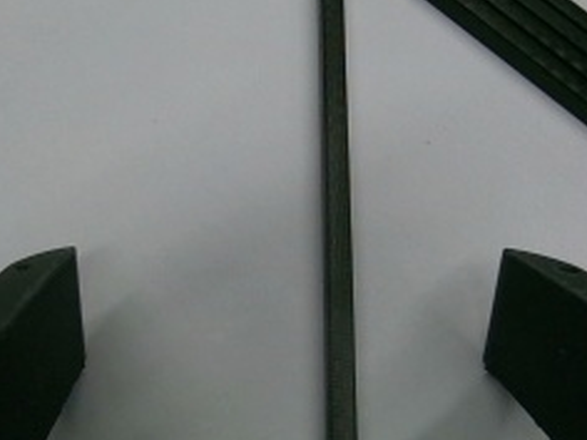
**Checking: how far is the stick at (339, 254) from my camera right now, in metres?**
0.11

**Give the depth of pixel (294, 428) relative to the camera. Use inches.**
4

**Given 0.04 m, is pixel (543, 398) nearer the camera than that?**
Nope

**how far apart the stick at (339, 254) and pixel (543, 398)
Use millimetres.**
44

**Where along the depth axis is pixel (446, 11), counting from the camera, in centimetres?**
15

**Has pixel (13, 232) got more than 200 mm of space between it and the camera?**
Nope

